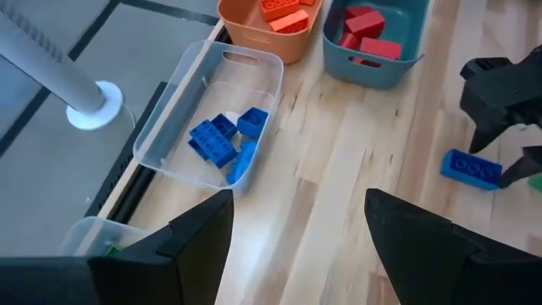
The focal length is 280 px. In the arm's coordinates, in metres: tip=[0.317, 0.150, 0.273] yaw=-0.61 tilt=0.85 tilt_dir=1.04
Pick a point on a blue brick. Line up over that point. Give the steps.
Blue brick: pixel (251, 122)
Spot straight below the gripper: (301, 272)
Offset right in the picture ≈ -0.062 m
Offset up in the picture ≈ 0.192 m
Picture right, in the arm's axes = (cos(yaw), sin(yaw)) = (cos(-0.61), sin(-0.61)) = (0.820, -0.573)
Picture up, in the arm's axes = (-sin(yaw), cos(yaw)) = (0.573, 0.820)
Move = offset right * picture right + offset up * picture up = -0.062 * (0.820, -0.573) + 0.192 * (0.573, 0.820) = (0.059, 0.193) m
New position = tip + move = (0.317, 0.150) + (0.059, 0.193) = (0.376, 0.343) m
Distance to move = sqrt(0.059^2 + 0.193^2) = 0.202 m
Lined up to begin with (within 0.02 m)? 0.202 >= 0.02, so no
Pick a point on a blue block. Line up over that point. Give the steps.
Blue block: pixel (466, 168)
Spot straight below the gripper: (301, 272)
Offset right in the picture ≈ 0.223 m
Offset up in the picture ≈ 0.122 m
Picture right, in the arm's axes = (cos(yaw), sin(yaw)) = (cos(-0.61), sin(-0.61)) = (0.820, -0.573)
Picture up, in the arm's axes = (-sin(yaw), cos(yaw)) = (0.573, 0.820)
Move = offset right * picture right + offset up * picture up = 0.223 * (0.820, -0.573) + 0.122 * (0.573, 0.820) = (0.253, -0.028) m
New position = tip + move = (0.317, 0.150) + (0.253, -0.028) = (0.570, 0.122) m
Distance to move = sqrt(0.253^2 + (-0.028)^2) = 0.255 m
Lined up to begin with (within 0.02 m)? 0.255 >= 0.02, so no
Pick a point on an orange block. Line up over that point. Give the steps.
Orange block: pixel (292, 24)
Spot straight below the gripper: (301, 272)
Offset right in the picture ≈ 0.005 m (as if seen from straight overhead; perspective puts the point's pixel left of the landing spot)
Offset up in the picture ≈ 0.374 m
Picture right, in the arm's axes = (cos(yaw), sin(yaw)) = (cos(-0.61), sin(-0.61)) = (0.820, -0.573)
Picture up, in the arm's axes = (-sin(yaw), cos(yaw)) = (0.573, 0.820)
Move = offset right * picture right + offset up * picture up = 0.005 * (0.820, -0.573) + 0.374 * (0.573, 0.820) = (0.218, 0.304) m
New position = tip + move = (0.317, 0.150) + (0.218, 0.304) = (0.535, 0.454) m
Distance to move = sqrt(0.218^2 + 0.304^2) = 0.374 m
Lined up to begin with (within 0.02 m)? 0.374 >= 0.02, so no
